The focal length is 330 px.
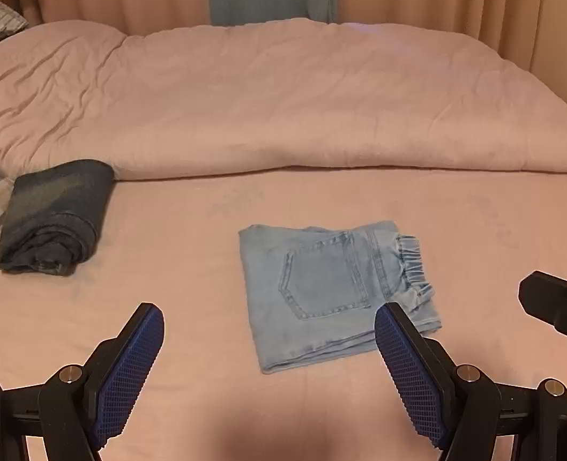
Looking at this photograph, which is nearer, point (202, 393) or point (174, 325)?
point (202, 393)

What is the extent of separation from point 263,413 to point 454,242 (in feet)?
1.180

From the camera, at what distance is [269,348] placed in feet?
1.147

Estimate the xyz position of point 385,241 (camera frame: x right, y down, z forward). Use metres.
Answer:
(0.125, 0.014, 0.395)

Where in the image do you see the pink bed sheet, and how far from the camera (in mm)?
(188, 258), 458 mm

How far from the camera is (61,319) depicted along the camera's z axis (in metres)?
0.381

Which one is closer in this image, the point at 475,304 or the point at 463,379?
the point at 463,379

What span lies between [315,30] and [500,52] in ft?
2.763

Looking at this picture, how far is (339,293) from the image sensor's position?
1.258ft

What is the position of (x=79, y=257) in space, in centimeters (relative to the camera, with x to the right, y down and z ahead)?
(-31.3, 4.5, 43.9)

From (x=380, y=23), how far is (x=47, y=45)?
1139mm

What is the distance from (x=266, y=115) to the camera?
1.864 ft

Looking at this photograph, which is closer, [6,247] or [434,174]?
[6,247]

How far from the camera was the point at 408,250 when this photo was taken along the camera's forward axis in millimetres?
393

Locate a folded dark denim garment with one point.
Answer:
[57, 218]

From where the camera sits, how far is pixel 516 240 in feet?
1.471

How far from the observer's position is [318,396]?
1.059 feet

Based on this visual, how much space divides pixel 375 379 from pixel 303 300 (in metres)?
0.126

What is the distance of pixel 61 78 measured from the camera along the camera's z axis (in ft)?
2.283

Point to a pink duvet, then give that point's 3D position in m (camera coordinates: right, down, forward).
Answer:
[252, 98], at (-0.063, -0.268, 0.632)
